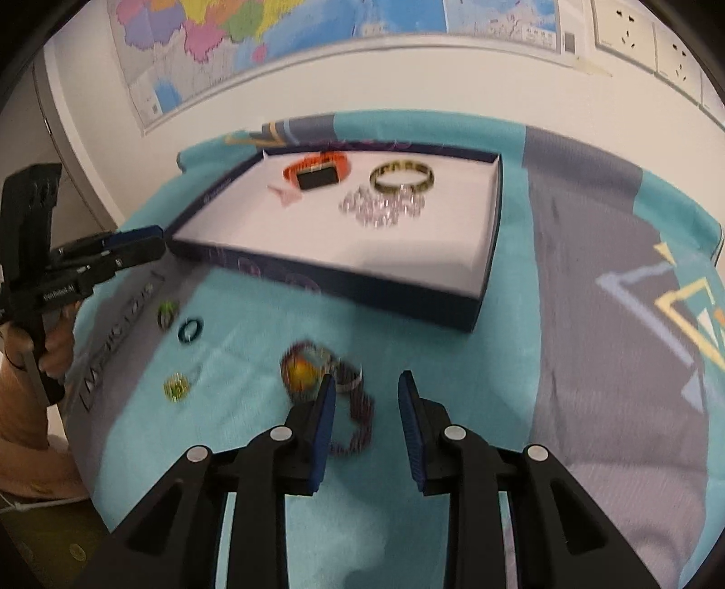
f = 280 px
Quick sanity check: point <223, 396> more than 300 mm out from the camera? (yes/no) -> no
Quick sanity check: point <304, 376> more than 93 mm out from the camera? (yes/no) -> yes
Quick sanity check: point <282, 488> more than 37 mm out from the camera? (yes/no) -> yes
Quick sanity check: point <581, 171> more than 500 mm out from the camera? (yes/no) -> no
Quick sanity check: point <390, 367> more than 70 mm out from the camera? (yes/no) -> yes
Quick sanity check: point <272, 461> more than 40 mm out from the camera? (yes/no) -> yes
